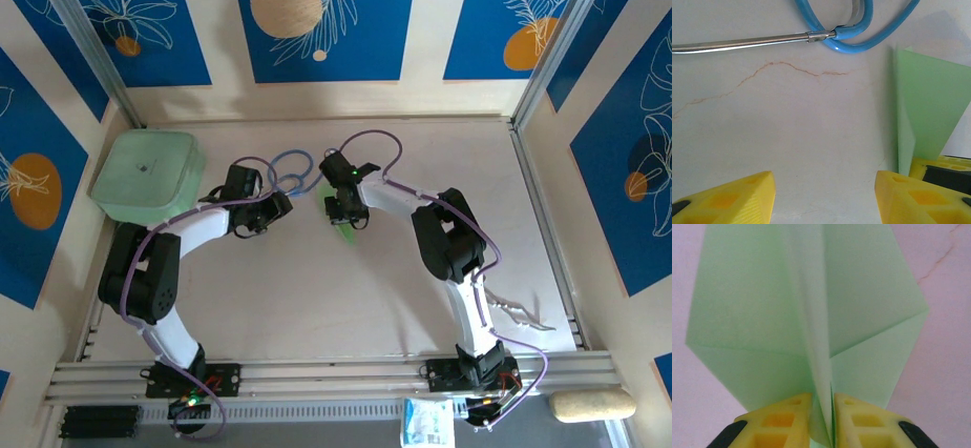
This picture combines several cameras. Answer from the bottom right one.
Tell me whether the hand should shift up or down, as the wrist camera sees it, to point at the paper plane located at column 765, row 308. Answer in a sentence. Shift up.
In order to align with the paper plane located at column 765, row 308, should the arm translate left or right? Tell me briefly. The paper plane located at column 765, row 308? left.
